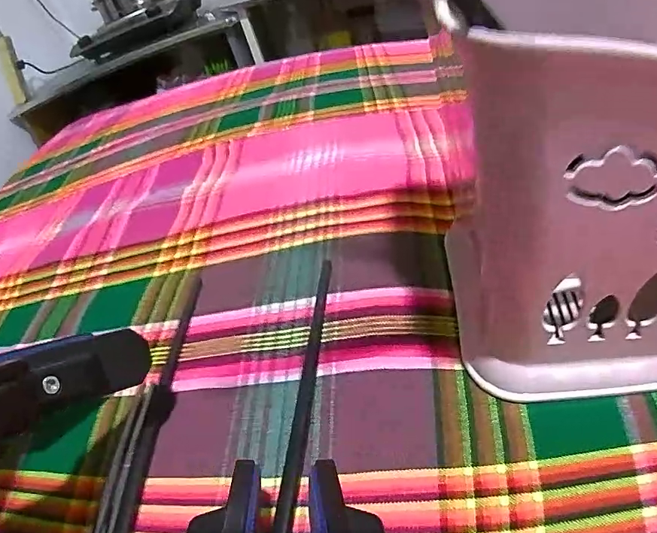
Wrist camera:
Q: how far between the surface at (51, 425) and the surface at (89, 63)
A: Around 1364mm.
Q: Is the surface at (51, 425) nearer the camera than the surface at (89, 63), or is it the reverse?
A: the surface at (51, 425)
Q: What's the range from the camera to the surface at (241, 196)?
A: Depth: 267mm.
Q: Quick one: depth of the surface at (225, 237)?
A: I'd estimate 241mm.
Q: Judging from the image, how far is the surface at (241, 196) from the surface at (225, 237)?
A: They're about 38mm apart.
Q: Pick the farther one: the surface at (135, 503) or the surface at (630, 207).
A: The surface at (135, 503) lies farther out.
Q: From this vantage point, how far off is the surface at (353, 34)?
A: 1345mm from the camera.
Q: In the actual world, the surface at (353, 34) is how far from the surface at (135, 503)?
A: It's about 1475mm.
